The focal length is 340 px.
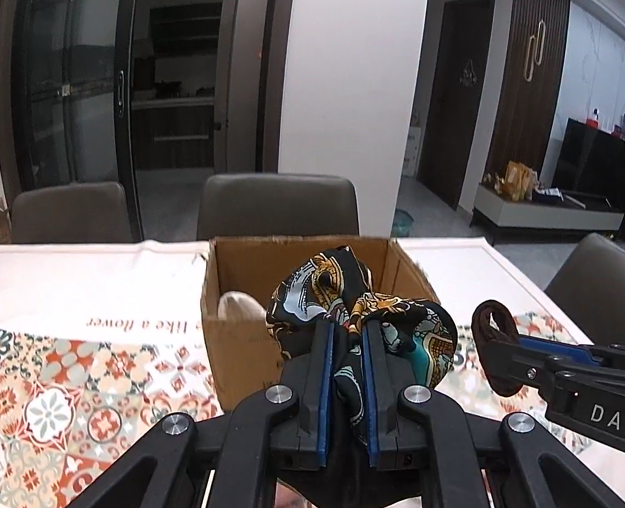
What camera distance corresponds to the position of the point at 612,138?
2.146 meters

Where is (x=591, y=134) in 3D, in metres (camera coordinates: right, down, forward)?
(2.525, -1.088, 2.152)

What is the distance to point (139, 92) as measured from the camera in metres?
3.064

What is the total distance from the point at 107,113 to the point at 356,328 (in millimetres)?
1726

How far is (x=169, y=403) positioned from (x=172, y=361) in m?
0.072

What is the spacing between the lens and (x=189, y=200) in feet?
8.823

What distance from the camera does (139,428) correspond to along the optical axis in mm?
317

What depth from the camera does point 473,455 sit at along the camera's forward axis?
53 mm

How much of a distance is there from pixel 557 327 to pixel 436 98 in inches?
131.29

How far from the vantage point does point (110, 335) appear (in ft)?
1.441

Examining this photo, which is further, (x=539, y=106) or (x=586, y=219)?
(x=586, y=219)

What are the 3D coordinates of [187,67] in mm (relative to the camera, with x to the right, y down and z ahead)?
(-1392, -1975, 3062)

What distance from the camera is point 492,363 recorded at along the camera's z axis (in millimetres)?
150

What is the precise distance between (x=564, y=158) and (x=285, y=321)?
3250mm

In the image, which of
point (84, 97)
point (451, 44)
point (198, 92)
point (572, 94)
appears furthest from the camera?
point (198, 92)

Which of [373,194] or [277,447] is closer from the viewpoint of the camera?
[277,447]

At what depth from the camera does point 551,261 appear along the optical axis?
221.1 cm

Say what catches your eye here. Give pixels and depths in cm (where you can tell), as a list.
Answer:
- cardboard box [241, 343]: 29.6 cm
- brown band [494, 338]
